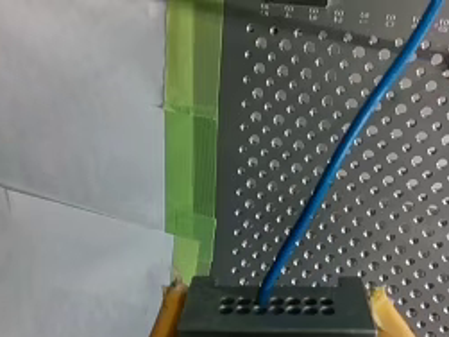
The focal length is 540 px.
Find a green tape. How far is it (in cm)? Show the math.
Location: (195, 237)
Endpoints: (166, 139), (216, 141)
Span in the image = √((216 - 166)² + (141 - 139)²) = 50 px
Real span ≈ 4.7 cm
Distance from the camera = focal length · real span / span in the image = 540 · 4.7 / 50 = 50.8 cm
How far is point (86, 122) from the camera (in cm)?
50.9
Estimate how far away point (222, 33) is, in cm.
44.8
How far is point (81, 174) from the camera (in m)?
0.53
